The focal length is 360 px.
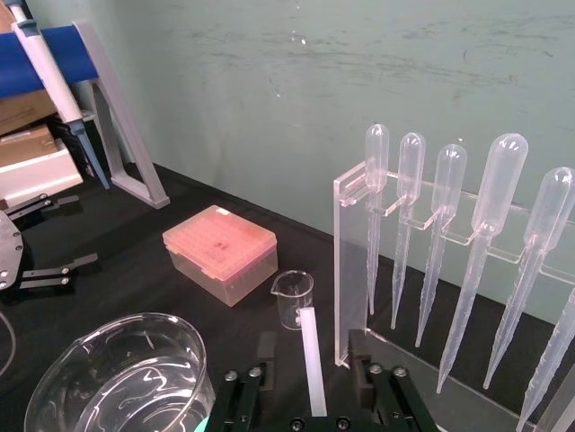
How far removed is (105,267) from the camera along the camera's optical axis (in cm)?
46.8

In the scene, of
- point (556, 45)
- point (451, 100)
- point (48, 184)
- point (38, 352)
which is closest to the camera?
point (38, 352)

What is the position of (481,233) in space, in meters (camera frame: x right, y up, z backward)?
(0.096, -0.006, -0.178)

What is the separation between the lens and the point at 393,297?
0.260 metres

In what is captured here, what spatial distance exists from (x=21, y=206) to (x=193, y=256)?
0.550ft

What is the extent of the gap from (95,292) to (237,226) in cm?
19.3

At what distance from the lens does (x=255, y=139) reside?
0.920 meters

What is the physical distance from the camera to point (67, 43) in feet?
1.537

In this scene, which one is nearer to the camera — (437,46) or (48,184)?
(437,46)

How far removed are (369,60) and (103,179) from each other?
0.473 meters

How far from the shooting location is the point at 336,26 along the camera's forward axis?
0.619 meters

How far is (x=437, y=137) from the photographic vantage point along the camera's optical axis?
59.8 centimetres

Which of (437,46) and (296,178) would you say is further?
(296,178)

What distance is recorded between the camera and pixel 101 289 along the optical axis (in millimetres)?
435

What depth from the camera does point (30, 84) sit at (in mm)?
448

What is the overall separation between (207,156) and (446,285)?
889mm

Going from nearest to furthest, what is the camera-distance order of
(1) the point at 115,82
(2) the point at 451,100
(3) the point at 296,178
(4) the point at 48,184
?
(1) the point at 115,82
(2) the point at 451,100
(3) the point at 296,178
(4) the point at 48,184

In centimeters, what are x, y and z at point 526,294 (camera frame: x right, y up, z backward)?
(12.2, -3.8, -18.1)

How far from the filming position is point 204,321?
0.381m

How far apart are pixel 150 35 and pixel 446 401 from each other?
1.114 metres

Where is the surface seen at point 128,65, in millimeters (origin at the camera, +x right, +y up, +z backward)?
(-537, 518, -1162)

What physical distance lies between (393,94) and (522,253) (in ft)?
1.663
